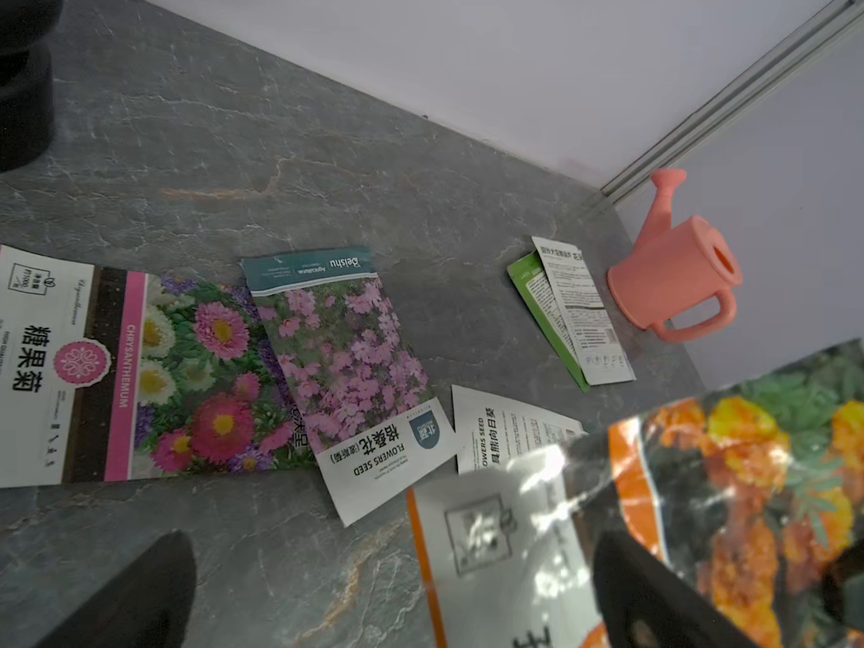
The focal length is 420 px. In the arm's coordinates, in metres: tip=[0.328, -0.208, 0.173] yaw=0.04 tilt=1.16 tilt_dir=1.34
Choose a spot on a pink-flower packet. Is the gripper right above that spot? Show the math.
Pink-flower packet: at (344, 364)
Where the gripper would land: (215, 601)
Gap right in the picture ≈ 0.058 m
Gap up in the picture ≈ 0.135 m
Picture right, in the arm's axes = (cos(yaw), sin(yaw)) = (cos(0.04), sin(0.04)) = (0.999, 0.040)
Picture up, in the arm's axes = (-sin(yaw), cos(yaw)) = (-0.040, 0.999)
Move = gap right * picture right + gap up * picture up = 0.058 * (0.999, 0.040) + 0.135 * (-0.040, 0.999) = (0.053, 0.137) m
Goal = tip + move = (0.328, -0.208) + (0.053, 0.137) = (0.381, -0.071) m
Length of the move = sqrt(0.053^2 + 0.137^2) = 0.147 m
Lined up (within 0.02 m)? 0.147 >= 0.02, so no
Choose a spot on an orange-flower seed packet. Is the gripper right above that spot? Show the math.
Orange-flower seed packet: at (690, 501)
Where the gripper would land: (215, 601)
Gap right in the picture ≈ 0.080 m
Gap up in the picture ≈ 0.015 m
Picture right, in the arm's axes = (cos(yaw), sin(yaw)) = (cos(0.04), sin(0.04)) = (0.999, 0.040)
Picture up, in the arm's axes = (-sin(yaw), cos(yaw)) = (-0.040, 0.999)
Move = gap right * picture right + gap up * picture up = 0.080 * (0.999, 0.040) + 0.015 * (-0.040, 0.999) = (0.079, 0.018) m
Goal = tip + move = (0.328, -0.208) + (0.079, 0.018) = (0.407, -0.190) m
Length of the move = sqrt(0.079^2 + 0.018^2) = 0.081 m
Lined up (within 0.02 m)? 0.081 >= 0.02, so no
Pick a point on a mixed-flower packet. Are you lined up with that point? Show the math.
Mixed-flower packet: at (104, 370)
Where the gripper would land: (215, 601)
Gap right in the picture ≈ -0.079 m
Gap up in the picture ≈ 0.094 m
Picture right, in the arm's axes = (cos(yaw), sin(yaw)) = (cos(0.04), sin(0.04)) = (0.999, 0.040)
Picture up, in the arm's axes = (-sin(yaw), cos(yaw)) = (-0.040, 0.999)
Move = gap right * picture right + gap up * picture up = -0.079 * (0.999, 0.040) + 0.094 * (-0.040, 0.999) = (-0.083, 0.091) m
Goal = tip + move = (0.328, -0.208) + (-0.083, 0.091) = (0.245, -0.117) m
Length of the move = sqrt((-0.083)^2 + 0.091^2) = 0.123 m
Lined up (within 0.02 m)? 0.123 >= 0.02, so no
